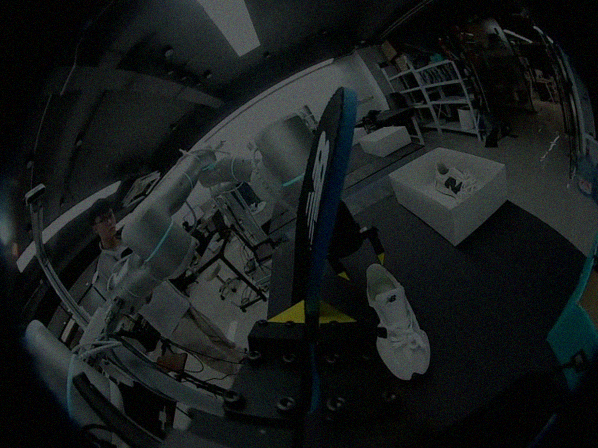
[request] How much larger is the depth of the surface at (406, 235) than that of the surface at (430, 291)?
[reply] Approx. 20.6 centimetres.
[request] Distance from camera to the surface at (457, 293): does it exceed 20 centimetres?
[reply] Yes.
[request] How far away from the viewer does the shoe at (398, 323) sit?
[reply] Approx. 33.3 centimetres.
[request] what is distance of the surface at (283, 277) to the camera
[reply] Approx. 83.7 centimetres.
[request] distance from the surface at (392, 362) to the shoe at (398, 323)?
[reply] Approx. 8.3 centimetres.
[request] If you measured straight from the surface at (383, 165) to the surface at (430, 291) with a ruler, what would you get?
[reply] Approx. 102.3 centimetres.
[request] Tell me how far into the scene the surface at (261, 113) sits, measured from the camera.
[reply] Approx. 386.4 centimetres.
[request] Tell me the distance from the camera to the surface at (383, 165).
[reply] Approx. 123.5 centimetres.
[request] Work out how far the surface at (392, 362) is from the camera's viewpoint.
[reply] Approx. 29.6 centimetres.
